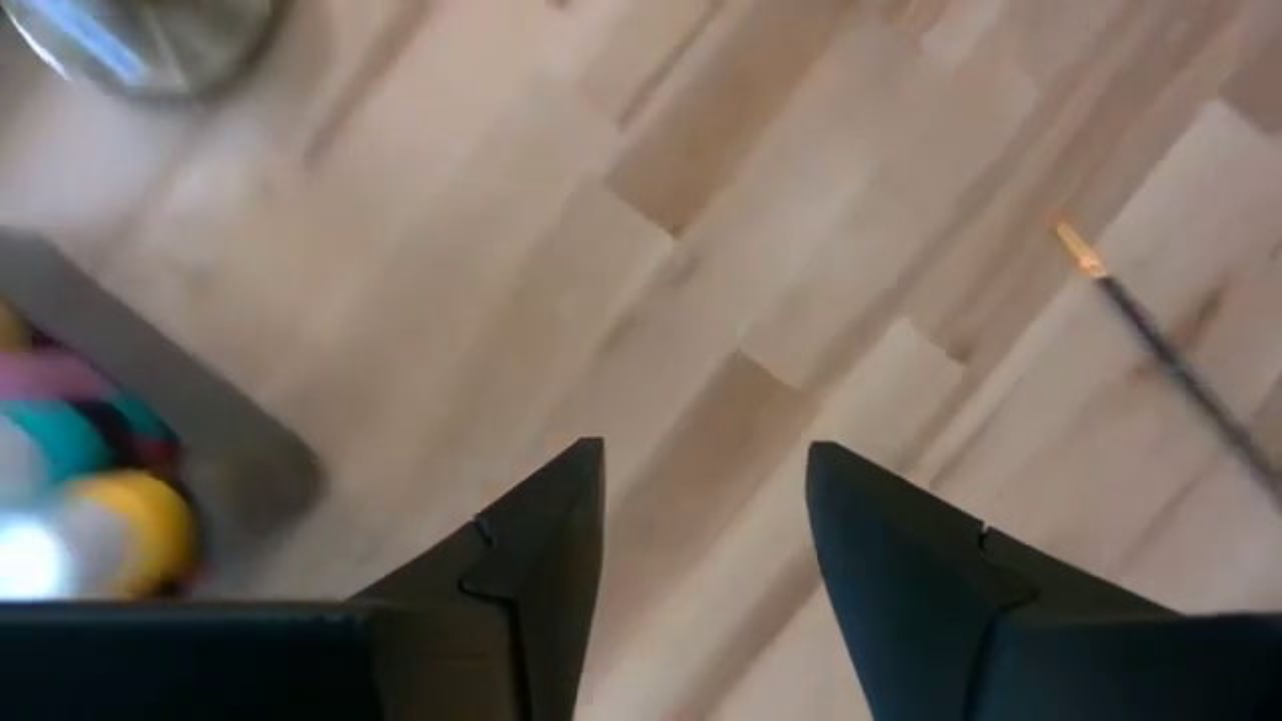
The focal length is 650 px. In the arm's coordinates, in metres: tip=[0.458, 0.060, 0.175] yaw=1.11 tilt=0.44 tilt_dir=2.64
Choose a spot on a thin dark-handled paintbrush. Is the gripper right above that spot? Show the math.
Thin dark-handled paintbrush: at (1158, 347)
Spot straight below the gripper: (665, 449)
Offset right in the image ≈ 0.201 m
Offset up in the image ≈ 0.041 m
Image right, in the arm's axes = (cos(yaw), sin(yaw)) = (cos(1.11), sin(1.11)) = (0.445, 0.896)
Image up, in the arm's axes = (-sin(yaw), cos(yaw)) = (-0.896, 0.445)
Move = offset right × image right + offset up × image up = 0.201 × (0.445, 0.896) + 0.041 × (-0.896, 0.445) = (0.053, 0.198) m
New position = tip + move = (0.458, 0.060) + (0.053, 0.198) = (0.511, 0.258) m
Distance to move = √(0.053² + 0.198²) = 0.205 m
Lined up (within 0.02 m)? 0.205 ≥ 0.02, so no
